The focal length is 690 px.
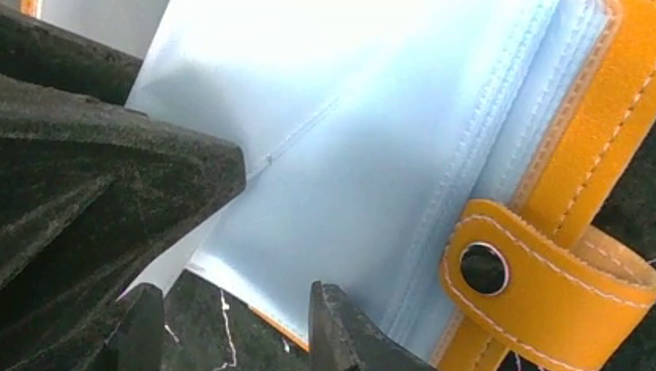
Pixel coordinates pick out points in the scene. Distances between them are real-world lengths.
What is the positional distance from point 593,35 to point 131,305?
8.9cm

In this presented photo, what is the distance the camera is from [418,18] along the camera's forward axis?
0.396ft

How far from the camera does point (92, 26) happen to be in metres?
0.171

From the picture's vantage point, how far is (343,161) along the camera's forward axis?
0.136 meters

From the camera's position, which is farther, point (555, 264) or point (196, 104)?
point (196, 104)

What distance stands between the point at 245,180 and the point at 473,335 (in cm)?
5.6

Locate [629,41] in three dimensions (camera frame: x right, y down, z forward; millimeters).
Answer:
(45, -21, 108)

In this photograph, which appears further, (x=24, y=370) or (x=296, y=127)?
(x=296, y=127)

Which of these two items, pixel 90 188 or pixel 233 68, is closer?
pixel 90 188

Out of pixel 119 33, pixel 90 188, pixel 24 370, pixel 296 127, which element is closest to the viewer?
pixel 24 370

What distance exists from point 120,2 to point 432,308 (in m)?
0.102

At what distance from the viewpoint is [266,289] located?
0.159 meters

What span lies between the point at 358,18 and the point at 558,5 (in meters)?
0.034

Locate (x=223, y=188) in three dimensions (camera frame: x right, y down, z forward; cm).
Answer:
(-2.2, 0.1, 14.0)

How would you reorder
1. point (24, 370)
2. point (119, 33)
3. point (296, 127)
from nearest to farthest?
point (24, 370) < point (296, 127) < point (119, 33)

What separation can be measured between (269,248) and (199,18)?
0.170 ft

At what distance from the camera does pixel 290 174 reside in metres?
0.143

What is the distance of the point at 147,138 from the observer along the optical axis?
0.116m

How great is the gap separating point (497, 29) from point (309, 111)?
0.039 m

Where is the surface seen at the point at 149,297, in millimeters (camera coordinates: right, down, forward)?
(-36, 22, 132)

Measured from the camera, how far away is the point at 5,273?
103 millimetres

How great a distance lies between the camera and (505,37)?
114 millimetres

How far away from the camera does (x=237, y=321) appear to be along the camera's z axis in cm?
18.5
